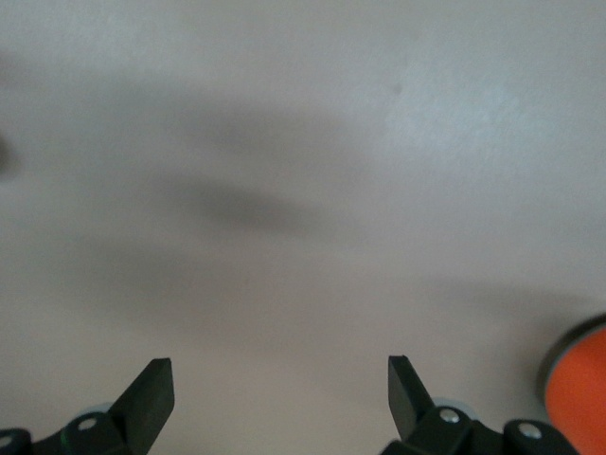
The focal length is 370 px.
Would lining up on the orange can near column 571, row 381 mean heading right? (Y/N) Y
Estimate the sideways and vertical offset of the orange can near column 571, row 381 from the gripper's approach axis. right: 27.9 centimeters, down: 11.6 centimeters
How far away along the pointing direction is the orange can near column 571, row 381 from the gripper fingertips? roughly 18.5 centimeters
